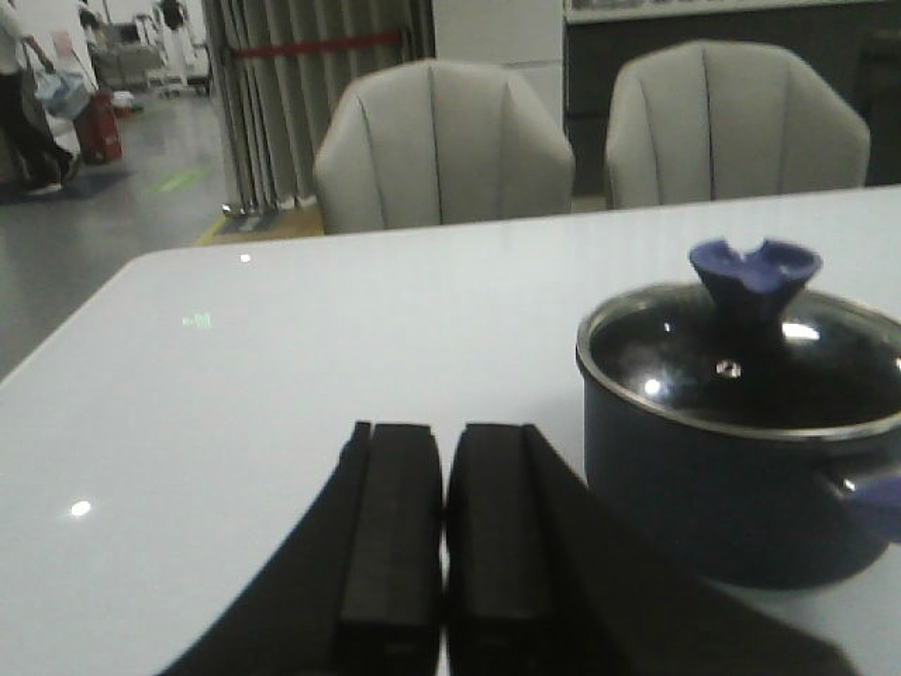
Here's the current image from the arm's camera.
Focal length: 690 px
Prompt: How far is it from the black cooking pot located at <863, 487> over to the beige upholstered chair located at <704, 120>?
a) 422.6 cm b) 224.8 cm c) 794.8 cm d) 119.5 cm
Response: d

